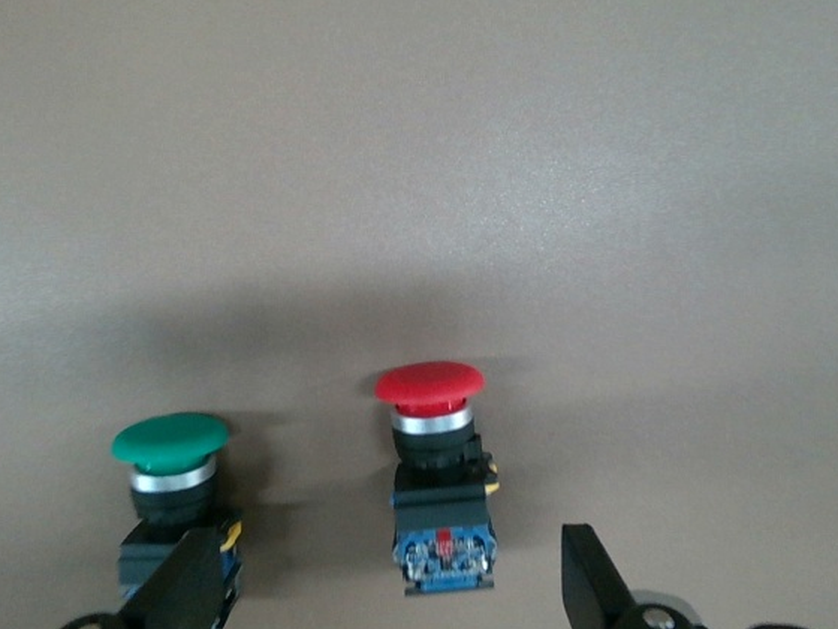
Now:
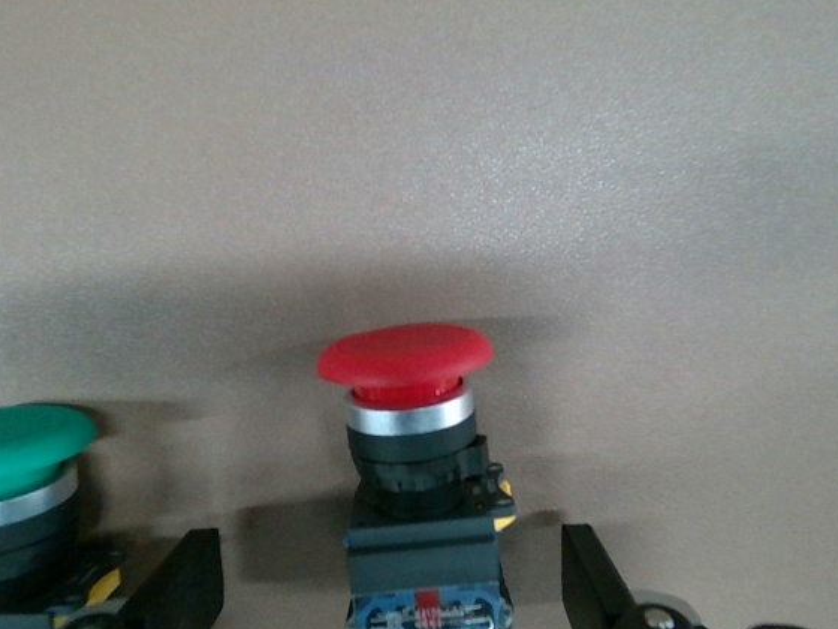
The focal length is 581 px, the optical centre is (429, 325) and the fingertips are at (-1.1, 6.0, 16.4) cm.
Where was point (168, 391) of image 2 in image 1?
[270, 404]
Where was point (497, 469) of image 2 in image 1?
[487, 456]
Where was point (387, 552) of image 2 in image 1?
[418, 507]
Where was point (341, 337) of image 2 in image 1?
[387, 370]
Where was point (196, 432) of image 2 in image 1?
[289, 433]
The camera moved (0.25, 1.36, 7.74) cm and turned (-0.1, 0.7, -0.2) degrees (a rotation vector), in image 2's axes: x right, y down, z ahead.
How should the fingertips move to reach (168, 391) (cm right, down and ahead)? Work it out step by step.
Match in image 1: (270, 404)
Lens distortion: small
Without the rotation = (270, 404) rotated by (0.1, -0.7, 0.2) degrees = (262, 403)
Parallax in x = 262 − 168 = 94 px
Pixels from centre = 262 − 429 = -167 px
Depth = (focal length × move right − pixels from centre × move ahead) ÷ parallax = (581 × 0.25 − (-167) × 7.74) ÷ 94 = (145.25 − (-1292.58)) ÷ 94 = 1437.83 ÷ 94 = 15.3 cm
Right of the camera = (x − centre x) × depth ÷ focal length = (168 − 429) × 15.3 ÷ 581 = -6.9 cm
Down from the camera = (y − centre y) × depth ÷ focal length = (391 − 325) × 15.3 ÷ 581 = 1.7 cm
Offset = (right, down, depth) − fingertips = (-6.9, 1.7, 15.3) − (-1.1, 6.0, 16.4) = (-5.8, -4.3, -1.1) cm
Between the fingers? no
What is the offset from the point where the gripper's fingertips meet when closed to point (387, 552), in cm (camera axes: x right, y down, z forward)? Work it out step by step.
Match in image 1: (418, 507)
Lens distortion: small
Without the rotation = (418, 507) rotated by (0.1, -0.7, 0.2) degrees = (410, 506)
Parallax in y = 506 − 552 = -46 px
Pixels from centre = 506 − 325 = 181 px
Depth = (focal length × move down − pixels from centre × move ahead) ÷ parallax = (581 × 1.36 − 181 × 7.74) ÷ (-46) = (790.16 − 1400.94) ÷ (-46) = -610.78 ÷ (-46) = 13.3 cm
Right of the camera = (x − centre x) × depth ÷ focal length = (387 − 429) × 13.3 ÷ 581 = -1.0 cm
Down from the camera = (y − centre y) × depth ÷ focal length = (552 − 325) × 13.3 ÷ 581 = 5.2 cm
Offset = (right, down, depth) − fingertips = (-1.0, 5.2, 13.3) − (-1.1, 6.0, 16.4) = (0.1, -0.8, -3.1) cm
Between the fingers? maybe
